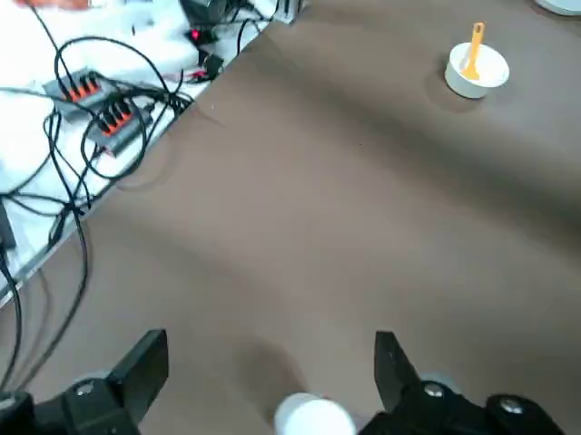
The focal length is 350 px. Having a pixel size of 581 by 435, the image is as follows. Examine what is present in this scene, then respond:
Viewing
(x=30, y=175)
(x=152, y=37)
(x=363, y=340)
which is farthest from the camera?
(x=152, y=37)

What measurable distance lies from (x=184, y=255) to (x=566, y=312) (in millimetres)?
594

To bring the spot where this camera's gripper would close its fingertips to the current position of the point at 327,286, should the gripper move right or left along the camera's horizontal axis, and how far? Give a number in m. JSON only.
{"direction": "right", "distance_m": 0.060}

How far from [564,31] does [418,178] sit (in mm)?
605

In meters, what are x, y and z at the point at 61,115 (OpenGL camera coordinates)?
(-0.388, 0.180, -0.587)

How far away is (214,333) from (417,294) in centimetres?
30.2

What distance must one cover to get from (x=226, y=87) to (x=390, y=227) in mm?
394

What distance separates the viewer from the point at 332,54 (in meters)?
0.720

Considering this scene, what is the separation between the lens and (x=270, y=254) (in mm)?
533

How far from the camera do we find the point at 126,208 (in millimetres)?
538

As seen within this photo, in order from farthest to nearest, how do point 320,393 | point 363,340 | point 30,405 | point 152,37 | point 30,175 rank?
point 152,37, point 30,175, point 363,340, point 320,393, point 30,405

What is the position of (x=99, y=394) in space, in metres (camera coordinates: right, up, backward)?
(-0.053, -0.047, -0.095)

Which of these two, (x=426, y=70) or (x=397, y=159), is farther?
(x=426, y=70)

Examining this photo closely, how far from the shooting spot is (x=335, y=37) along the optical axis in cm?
74.3

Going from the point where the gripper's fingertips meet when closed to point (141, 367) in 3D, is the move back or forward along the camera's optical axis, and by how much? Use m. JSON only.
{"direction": "back", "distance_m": 0.039}

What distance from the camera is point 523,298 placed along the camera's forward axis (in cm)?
54.6

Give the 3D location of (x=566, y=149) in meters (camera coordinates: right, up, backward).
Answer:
(0.535, 0.144, -0.681)

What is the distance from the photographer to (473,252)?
0.570 metres

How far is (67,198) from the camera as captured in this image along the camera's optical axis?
0.536m

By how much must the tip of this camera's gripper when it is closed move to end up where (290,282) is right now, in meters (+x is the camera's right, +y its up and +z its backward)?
(0.005, -0.037, -0.363)

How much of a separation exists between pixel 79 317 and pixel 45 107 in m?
0.372

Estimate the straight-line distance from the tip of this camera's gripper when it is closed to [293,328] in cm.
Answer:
35.0

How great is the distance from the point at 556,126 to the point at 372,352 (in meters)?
0.602

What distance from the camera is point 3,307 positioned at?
0.465 meters

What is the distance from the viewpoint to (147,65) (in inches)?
22.76

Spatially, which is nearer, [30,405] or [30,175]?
[30,405]

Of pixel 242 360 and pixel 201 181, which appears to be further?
pixel 201 181
